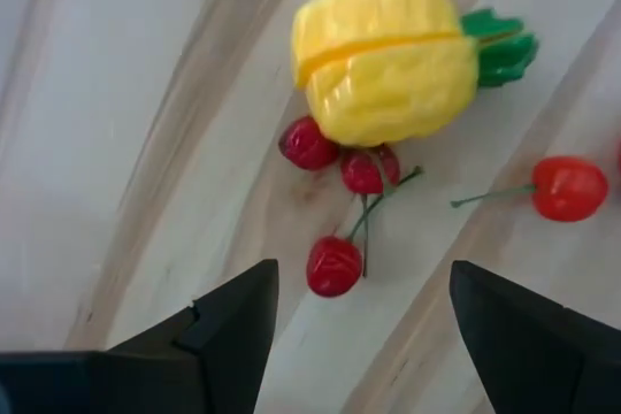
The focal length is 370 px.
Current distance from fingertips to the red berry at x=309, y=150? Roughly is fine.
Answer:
Roughly 50 mm.
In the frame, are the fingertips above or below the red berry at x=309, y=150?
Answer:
Below.
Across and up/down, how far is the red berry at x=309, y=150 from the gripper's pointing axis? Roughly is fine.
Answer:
18 mm left, 30 mm up.
